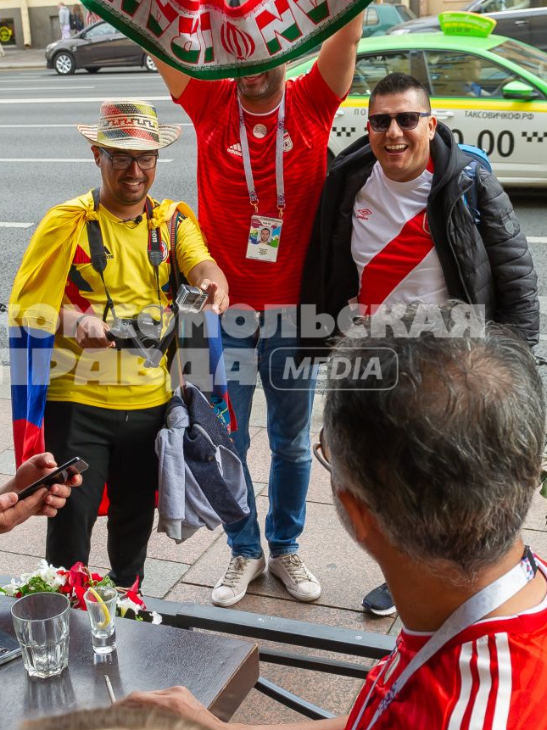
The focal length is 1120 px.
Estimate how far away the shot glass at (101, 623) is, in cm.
236.9
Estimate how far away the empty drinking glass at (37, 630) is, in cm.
223.8
